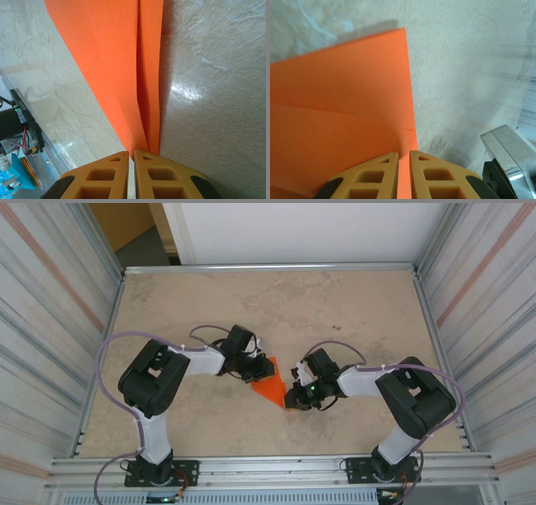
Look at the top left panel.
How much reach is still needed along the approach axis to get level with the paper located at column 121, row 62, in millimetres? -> About 6 millimetres.
